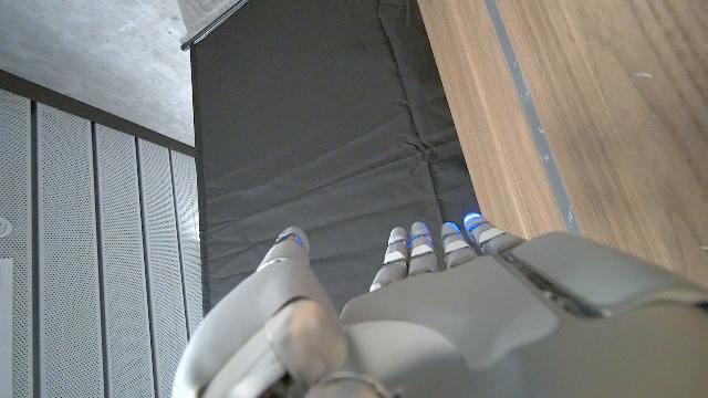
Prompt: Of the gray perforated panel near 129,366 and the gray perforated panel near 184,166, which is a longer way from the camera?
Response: gray perforated panel near 184,166

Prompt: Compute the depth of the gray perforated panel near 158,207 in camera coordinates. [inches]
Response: 57.2

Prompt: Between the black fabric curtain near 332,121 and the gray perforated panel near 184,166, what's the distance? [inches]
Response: 58.2

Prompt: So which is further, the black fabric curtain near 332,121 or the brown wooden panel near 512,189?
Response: black fabric curtain

